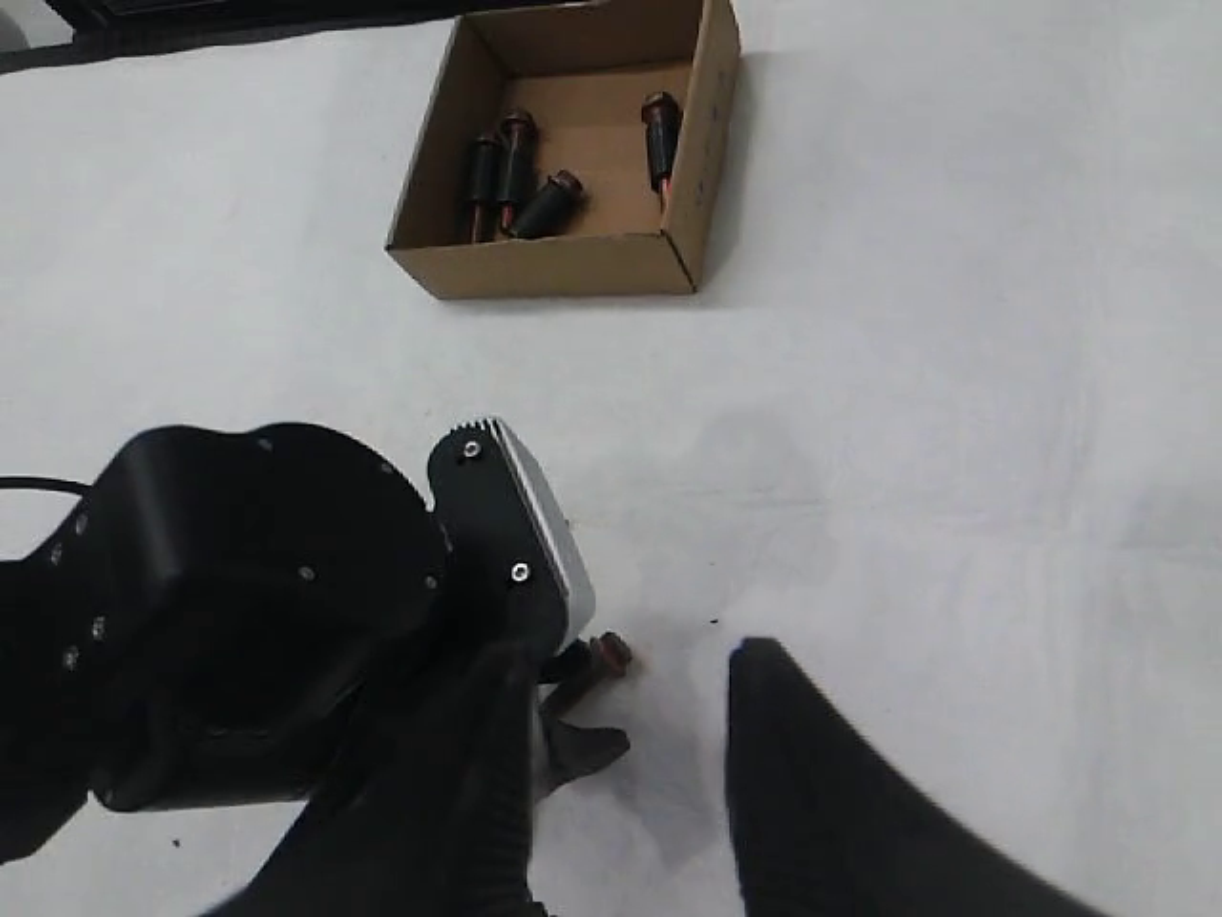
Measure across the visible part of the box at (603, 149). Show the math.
True size ≈ 15.6 cm
Edges: (415, 149), (724, 149)
Size in pixels = 724 − 415 = 309 px
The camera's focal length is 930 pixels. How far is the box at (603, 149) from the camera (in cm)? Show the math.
Distance from the camera = focal length × true size / size in pixels = 930 × 15.6 / 309 = 47.0 cm
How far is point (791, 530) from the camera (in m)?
0.388
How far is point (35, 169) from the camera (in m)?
0.664
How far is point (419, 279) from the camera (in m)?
0.488
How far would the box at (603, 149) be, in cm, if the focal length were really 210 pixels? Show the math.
Distance from the camera = focal length × true size / size in pixels = 210 × 15.6 / 309 = 10.6 cm
